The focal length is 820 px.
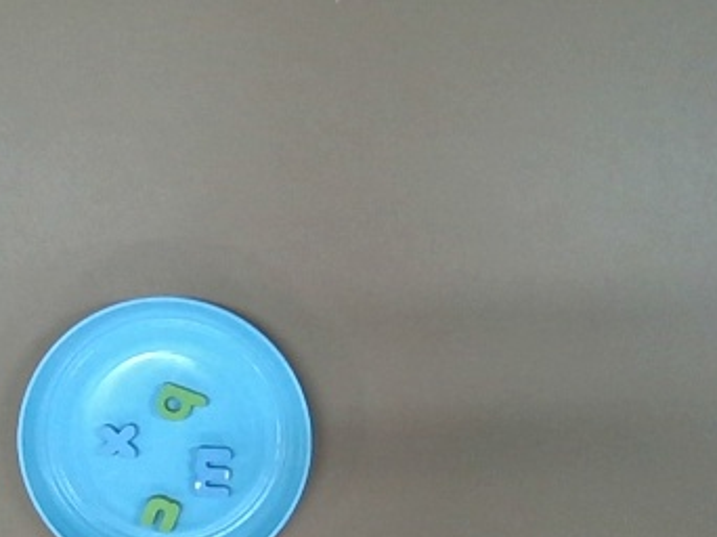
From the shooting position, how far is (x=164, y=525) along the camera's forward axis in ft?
1.797

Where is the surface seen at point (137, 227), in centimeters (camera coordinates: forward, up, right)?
(55.1, 2.8, -15.2)

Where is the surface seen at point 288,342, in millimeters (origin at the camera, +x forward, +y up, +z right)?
(569, -53, -50)

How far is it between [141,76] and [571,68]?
293 mm

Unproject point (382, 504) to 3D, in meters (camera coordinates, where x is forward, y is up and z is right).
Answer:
(0.582, -0.171, 0.017)

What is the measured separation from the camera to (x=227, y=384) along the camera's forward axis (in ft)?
1.825

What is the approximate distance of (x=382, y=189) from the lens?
57.8 centimetres

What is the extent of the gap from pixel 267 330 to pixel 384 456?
12.4cm

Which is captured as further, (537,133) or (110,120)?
(537,133)

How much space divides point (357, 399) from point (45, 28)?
33.1cm

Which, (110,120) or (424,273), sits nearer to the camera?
(110,120)

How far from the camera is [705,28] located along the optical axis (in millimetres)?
613

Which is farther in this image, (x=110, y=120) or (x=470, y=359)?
(x=470, y=359)

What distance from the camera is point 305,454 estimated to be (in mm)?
549

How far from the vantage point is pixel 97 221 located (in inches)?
21.50

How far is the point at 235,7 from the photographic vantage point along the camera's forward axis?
22.05 inches

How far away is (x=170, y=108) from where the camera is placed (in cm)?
55.4

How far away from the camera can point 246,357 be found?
21.86 inches

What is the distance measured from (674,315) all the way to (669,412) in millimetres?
70

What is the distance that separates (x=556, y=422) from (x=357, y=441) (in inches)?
5.70

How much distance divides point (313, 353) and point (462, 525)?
0.551 feet
